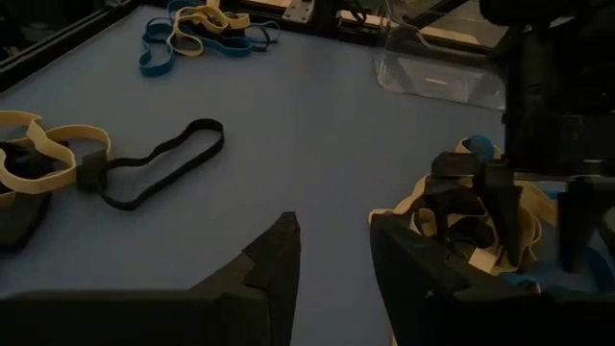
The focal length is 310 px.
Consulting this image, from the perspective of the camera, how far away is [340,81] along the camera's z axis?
50.2 cm

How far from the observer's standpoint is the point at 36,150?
289 millimetres

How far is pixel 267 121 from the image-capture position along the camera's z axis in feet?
1.328

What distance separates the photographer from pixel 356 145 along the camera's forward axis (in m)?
0.396

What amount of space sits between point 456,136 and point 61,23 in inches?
94.31

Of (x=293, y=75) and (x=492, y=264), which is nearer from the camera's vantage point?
(x=492, y=264)

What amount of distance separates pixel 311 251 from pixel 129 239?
0.158 meters

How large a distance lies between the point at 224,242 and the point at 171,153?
0.133m

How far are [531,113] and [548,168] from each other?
0.046 m

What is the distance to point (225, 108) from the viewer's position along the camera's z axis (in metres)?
0.413

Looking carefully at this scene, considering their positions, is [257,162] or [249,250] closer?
[249,250]

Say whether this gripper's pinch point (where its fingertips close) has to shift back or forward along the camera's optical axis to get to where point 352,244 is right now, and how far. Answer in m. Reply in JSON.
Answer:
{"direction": "forward", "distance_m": 0.183}

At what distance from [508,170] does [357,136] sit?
0.185 m

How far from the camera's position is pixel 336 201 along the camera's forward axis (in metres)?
0.327

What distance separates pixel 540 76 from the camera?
0.251m

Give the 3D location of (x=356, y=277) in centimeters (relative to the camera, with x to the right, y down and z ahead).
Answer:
(4.1, 8.8, 27.0)

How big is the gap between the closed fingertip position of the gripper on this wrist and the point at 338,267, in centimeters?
17.6

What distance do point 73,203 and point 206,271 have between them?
0.145m

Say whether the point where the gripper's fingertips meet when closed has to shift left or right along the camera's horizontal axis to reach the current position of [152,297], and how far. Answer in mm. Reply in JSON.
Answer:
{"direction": "left", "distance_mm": 28}

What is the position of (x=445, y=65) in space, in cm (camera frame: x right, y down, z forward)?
(25.6, -20.7, 58.3)

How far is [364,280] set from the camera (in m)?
0.269

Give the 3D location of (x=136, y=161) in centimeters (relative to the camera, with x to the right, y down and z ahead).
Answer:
(-17.4, -1.4, 31.2)

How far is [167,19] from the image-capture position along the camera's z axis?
1.852 feet

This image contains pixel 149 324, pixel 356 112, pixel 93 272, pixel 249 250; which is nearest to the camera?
pixel 149 324

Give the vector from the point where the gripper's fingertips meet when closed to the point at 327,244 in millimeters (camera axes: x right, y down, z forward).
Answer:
(6, 45, 179)

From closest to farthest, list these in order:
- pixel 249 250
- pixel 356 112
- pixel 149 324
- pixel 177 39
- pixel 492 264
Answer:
pixel 149 324
pixel 249 250
pixel 492 264
pixel 356 112
pixel 177 39

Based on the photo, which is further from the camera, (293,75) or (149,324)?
(293,75)
